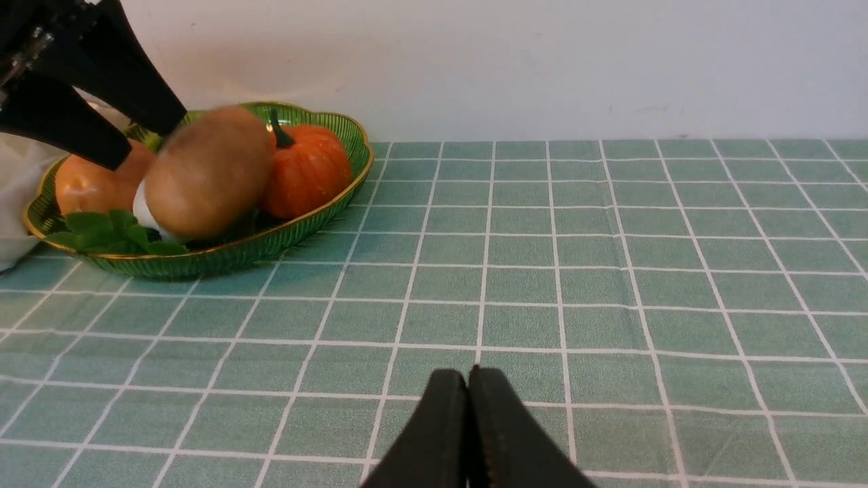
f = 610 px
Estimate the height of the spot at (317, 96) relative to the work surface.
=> Approximately 1.8 in
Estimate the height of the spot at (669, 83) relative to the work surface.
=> Approximately 2.2 in
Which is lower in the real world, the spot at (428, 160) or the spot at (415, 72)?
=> The spot at (428, 160)
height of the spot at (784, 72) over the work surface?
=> Approximately 2.5 in
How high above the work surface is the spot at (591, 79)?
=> Approximately 2.4 in
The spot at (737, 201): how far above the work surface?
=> Approximately 0.0 in
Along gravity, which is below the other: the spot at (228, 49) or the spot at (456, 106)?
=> The spot at (456, 106)
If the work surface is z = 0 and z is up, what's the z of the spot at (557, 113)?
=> Approximately 1.0 in
